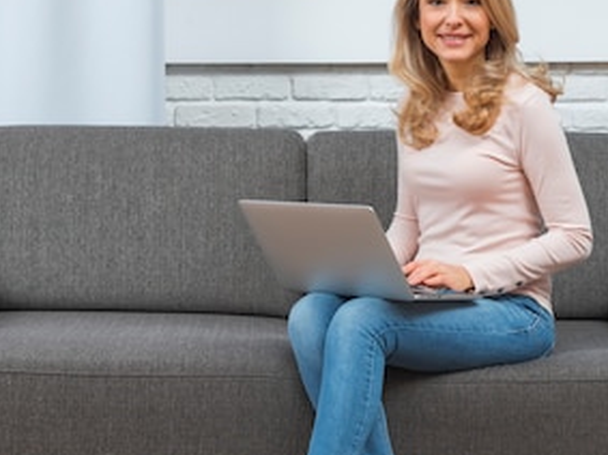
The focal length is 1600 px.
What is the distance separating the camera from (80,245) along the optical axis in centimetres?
314

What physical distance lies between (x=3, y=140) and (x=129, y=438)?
86 centimetres

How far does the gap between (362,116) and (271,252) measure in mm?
1087

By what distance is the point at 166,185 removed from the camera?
10.4 ft

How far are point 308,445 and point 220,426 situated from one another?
0.48ft

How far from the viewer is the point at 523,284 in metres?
2.68

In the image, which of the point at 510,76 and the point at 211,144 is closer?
the point at 510,76

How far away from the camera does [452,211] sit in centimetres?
273

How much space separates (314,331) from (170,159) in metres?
0.76

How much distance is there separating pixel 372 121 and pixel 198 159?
0.62 metres

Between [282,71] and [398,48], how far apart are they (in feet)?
2.98

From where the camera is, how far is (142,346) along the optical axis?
268cm

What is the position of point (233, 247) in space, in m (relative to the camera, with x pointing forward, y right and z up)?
(3.13, -0.14, -0.04)

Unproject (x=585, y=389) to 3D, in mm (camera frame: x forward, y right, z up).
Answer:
(2603, 457, -263)

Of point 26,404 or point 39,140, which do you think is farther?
point 39,140

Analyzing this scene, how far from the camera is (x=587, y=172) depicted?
317cm

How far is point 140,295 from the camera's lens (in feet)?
10.2

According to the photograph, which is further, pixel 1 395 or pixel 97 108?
pixel 97 108

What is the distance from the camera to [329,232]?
8.12 ft

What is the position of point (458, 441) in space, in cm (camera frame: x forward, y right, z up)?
(261, 25, -35)

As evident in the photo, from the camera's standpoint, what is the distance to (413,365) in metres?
2.60
